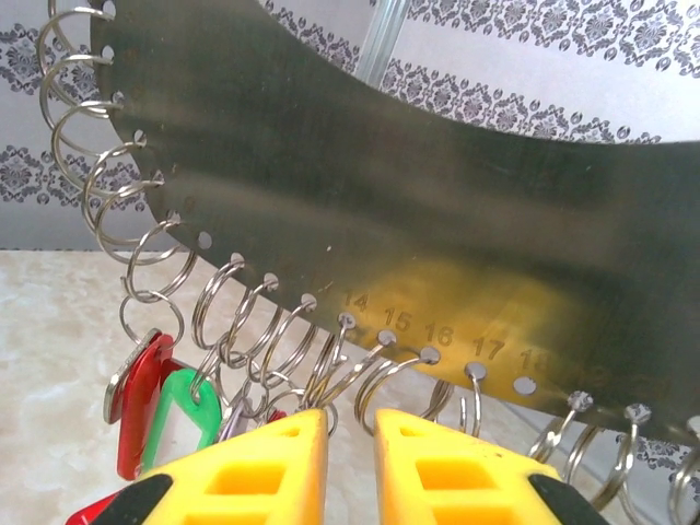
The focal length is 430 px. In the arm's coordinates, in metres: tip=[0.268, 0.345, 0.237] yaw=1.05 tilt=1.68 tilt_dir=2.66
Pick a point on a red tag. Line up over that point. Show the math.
Red tag: pixel (142, 388)
Spot straight below the gripper: (353, 429)
Error right in the picture ≈ -0.050 m
Error up in the picture ≈ 0.019 m
Picture right, in the arm's axes = (cos(yaw), sin(yaw)) = (cos(1.05), sin(1.05)) = (0.498, 0.867)
Picture up, in the arm's axes = (-sin(yaw), cos(yaw)) = (-0.867, 0.498)
Move = error right × picture right + error up × picture up = -0.050 × (0.498, 0.867) + 0.019 × (-0.867, 0.498) = (-0.041, -0.034) m
Goal = tip + move = (0.268, 0.345) + (-0.041, -0.034) = (0.227, 0.311) m
Length of the move = √((-0.041)² + (-0.034)²) = 0.053 m
Lined up to begin with (within 0.02 m)? 0.053 ≥ 0.02, so no
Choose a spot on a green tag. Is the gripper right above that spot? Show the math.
Green tag: pixel (202, 416)
Spot straight below the gripper: (353, 429)
Error right in the picture ≈ -0.034 m
Error up in the picture ≈ 0.014 m
Picture right, in the arm's axes = (cos(yaw), sin(yaw)) = (cos(1.05), sin(1.05)) = (0.498, 0.867)
Picture up, in the arm's axes = (-sin(yaw), cos(yaw)) = (-0.867, 0.498)
Move = error right × picture right + error up × picture up = -0.034 × (0.498, 0.867) + 0.014 × (-0.867, 0.498) = (-0.029, -0.023) m
Goal = tip + move = (0.268, 0.345) + (-0.029, -0.023) = (0.239, 0.322) m
Length of the move = √((-0.029)² + (-0.023)²) = 0.037 m
Lined up (within 0.02 m)? 0.037 ≥ 0.02, so no
